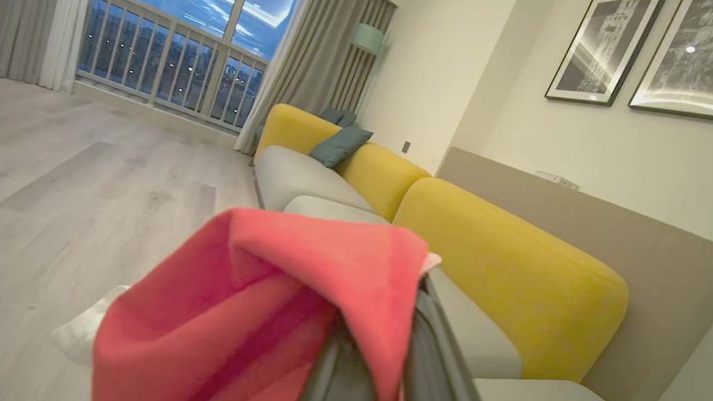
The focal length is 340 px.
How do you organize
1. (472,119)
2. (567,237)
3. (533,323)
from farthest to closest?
(472,119) → (567,237) → (533,323)

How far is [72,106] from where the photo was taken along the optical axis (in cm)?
273.6

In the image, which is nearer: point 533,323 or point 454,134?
point 533,323

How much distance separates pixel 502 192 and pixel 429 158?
79.2 cm

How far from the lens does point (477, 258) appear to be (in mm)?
1272

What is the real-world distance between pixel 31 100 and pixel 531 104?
3.426 m

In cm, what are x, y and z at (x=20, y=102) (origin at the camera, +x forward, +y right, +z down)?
(236.4, -223.8, -65.4)

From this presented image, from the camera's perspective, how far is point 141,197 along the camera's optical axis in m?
1.805

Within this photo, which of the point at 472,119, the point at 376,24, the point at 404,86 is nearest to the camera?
the point at 472,119

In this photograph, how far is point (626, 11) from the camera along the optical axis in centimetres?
157.1

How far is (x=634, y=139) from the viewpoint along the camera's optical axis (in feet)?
4.576

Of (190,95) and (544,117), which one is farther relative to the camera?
(190,95)

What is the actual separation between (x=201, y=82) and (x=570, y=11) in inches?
130.88

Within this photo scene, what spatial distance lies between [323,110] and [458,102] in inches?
73.31

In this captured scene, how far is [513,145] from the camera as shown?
200.7 centimetres

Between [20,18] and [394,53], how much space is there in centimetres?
300.7

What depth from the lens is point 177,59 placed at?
3.425m

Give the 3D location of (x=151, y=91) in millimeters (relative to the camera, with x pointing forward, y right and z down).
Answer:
(3435, -1992, -1069)

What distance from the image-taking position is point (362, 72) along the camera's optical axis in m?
3.704

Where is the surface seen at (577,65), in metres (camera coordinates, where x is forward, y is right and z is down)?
(1.750, 1.235, -0.756)

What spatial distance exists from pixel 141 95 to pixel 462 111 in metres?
3.092

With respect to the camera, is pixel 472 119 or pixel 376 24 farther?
pixel 376 24

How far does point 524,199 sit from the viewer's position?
4.744 feet
